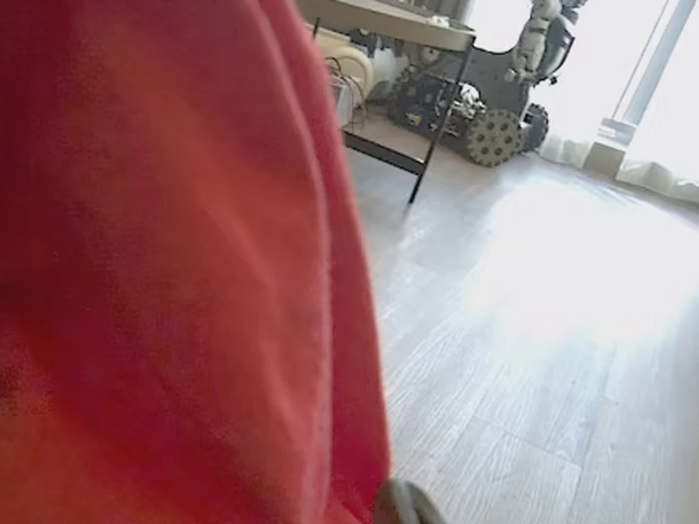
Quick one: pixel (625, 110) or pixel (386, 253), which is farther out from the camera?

pixel (625, 110)

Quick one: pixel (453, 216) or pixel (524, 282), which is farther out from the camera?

pixel (453, 216)

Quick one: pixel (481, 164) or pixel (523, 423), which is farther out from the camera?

pixel (481, 164)

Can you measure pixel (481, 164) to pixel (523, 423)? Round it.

7ft

